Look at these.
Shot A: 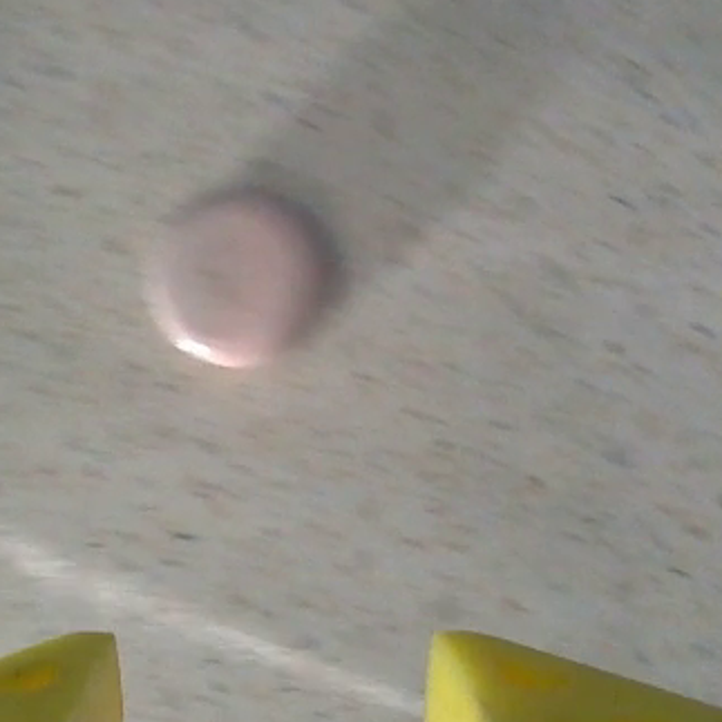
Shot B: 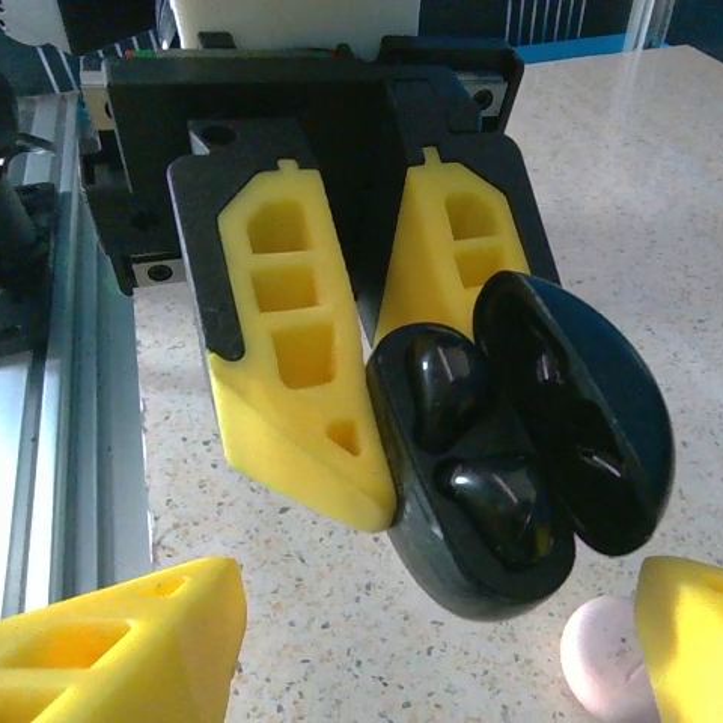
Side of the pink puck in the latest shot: right.
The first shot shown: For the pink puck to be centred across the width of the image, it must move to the right.
